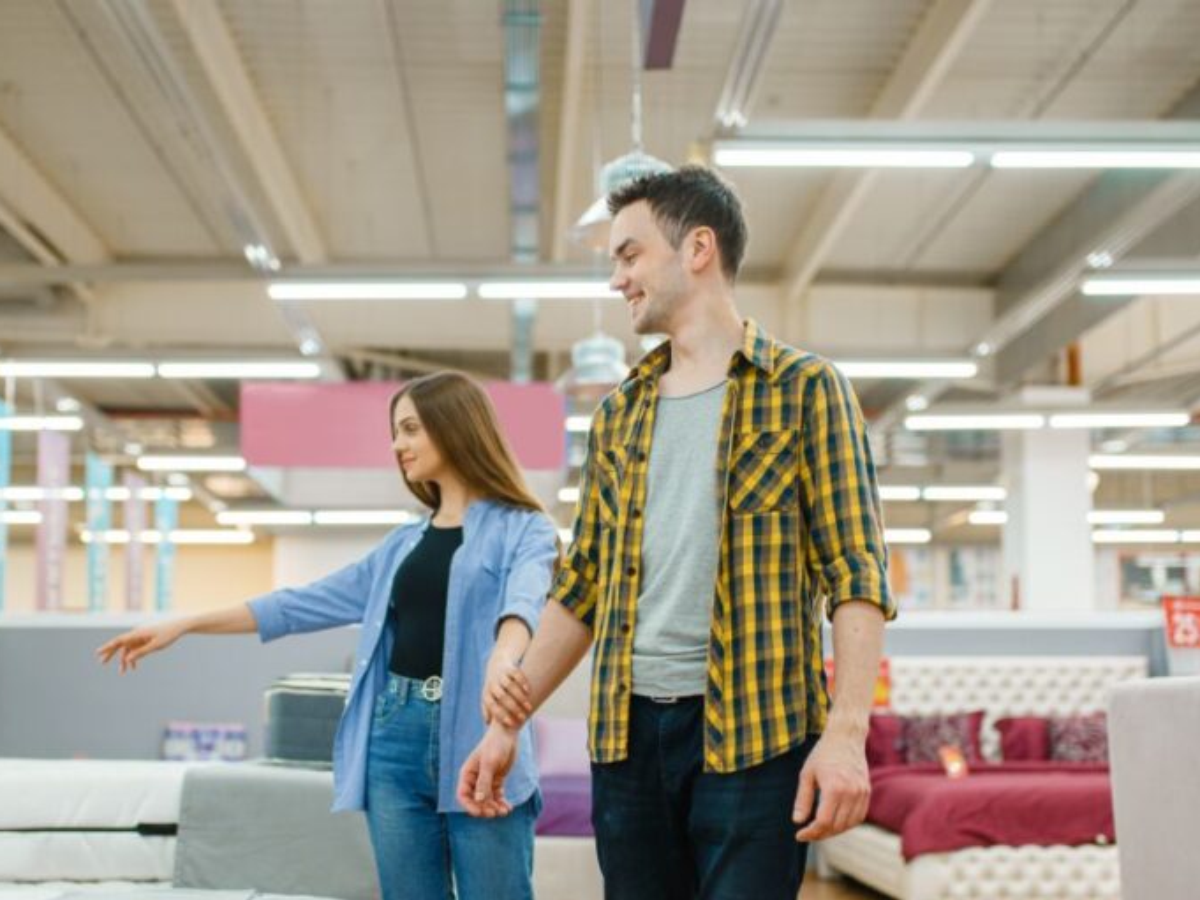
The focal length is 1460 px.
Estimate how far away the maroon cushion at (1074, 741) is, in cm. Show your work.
Opposite edges: (1049, 738), (1107, 738)
True span ≈ 28.5 cm
Span in the image = 1107 − 1049 = 58 px
Distance = focal length × true span ÷ span in the image = 1460 × 28.5 ÷ 58 = 717.4 cm
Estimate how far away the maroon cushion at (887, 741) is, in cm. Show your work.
Opposite edges: (885, 712), (884, 767)
True span ≈ 27.0 cm
Span in the image = √((885 − 884)² + (767 − 712)²) = 55 px
Distance = focal length × true span ÷ span in the image = 1460 × 27.0 ÷ 55 = 716.7 cm
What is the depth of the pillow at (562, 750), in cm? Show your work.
Opposite edges: (562, 717), (562, 775)
True span ≈ 25.5 cm
Span in the image = 775 − 717 = 58 px
Distance = focal length × true span ÷ span in the image = 1460 × 25.5 ÷ 58 = 641.9 cm
